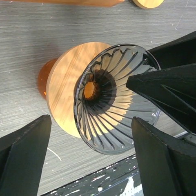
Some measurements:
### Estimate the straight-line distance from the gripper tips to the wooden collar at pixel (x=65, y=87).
approx. 0.063 meters

